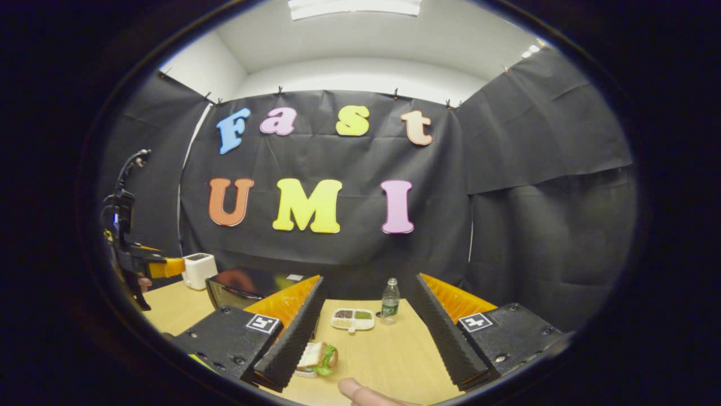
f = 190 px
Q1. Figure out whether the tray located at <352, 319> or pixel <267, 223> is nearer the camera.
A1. the tray located at <352, 319>

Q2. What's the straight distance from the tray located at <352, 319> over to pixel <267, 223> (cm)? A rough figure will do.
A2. about 67 cm

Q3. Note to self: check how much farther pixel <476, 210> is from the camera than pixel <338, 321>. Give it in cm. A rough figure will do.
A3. about 36 cm

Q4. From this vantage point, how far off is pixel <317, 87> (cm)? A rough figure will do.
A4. about 106 cm

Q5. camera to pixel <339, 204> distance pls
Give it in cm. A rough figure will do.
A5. about 94 cm

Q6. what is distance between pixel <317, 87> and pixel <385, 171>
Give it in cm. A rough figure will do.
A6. about 93 cm

